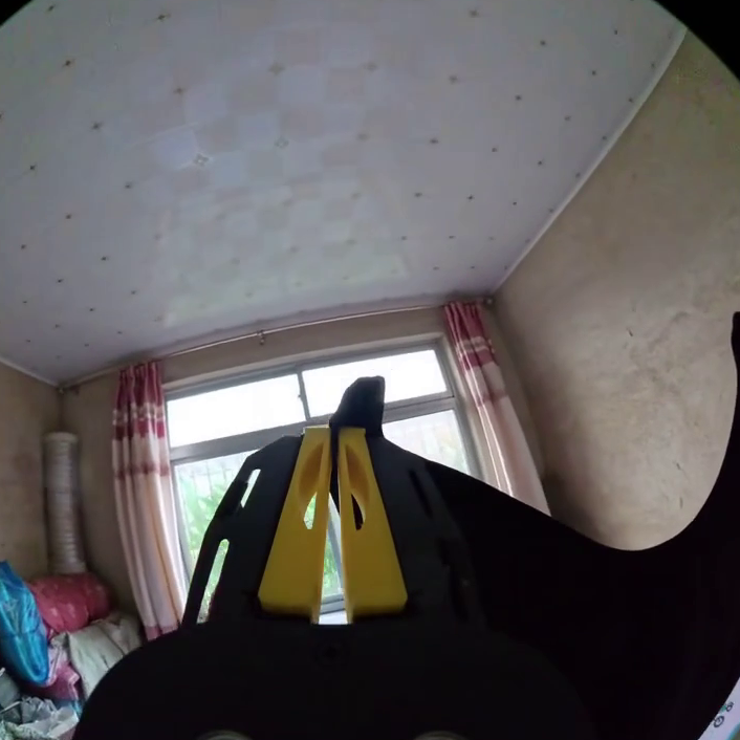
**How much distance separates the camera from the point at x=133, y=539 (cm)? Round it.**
approximately 178 centimetres

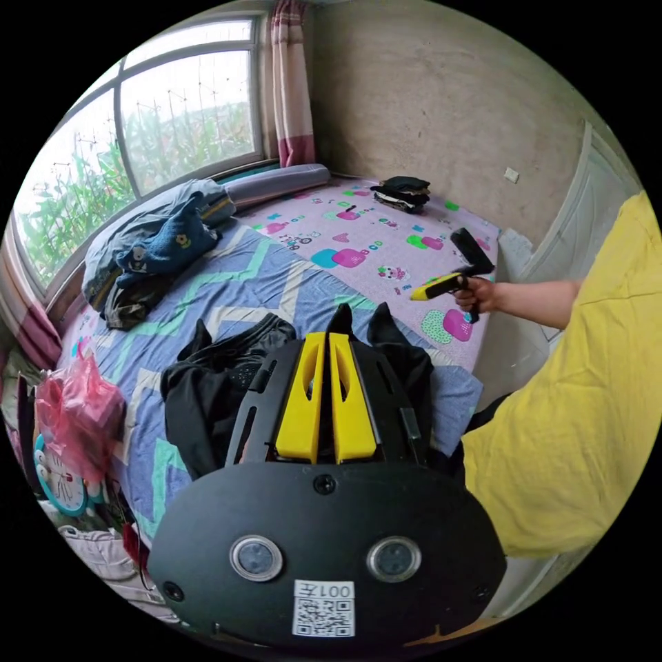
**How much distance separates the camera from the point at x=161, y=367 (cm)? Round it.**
approximately 49 centimetres

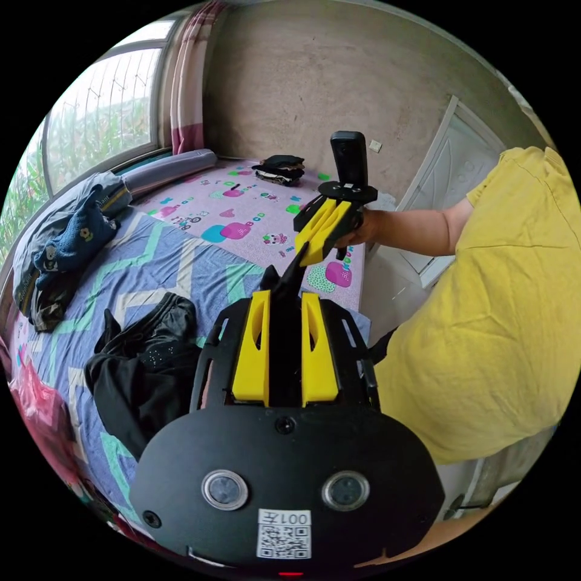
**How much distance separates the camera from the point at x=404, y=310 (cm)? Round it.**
approximately 193 centimetres

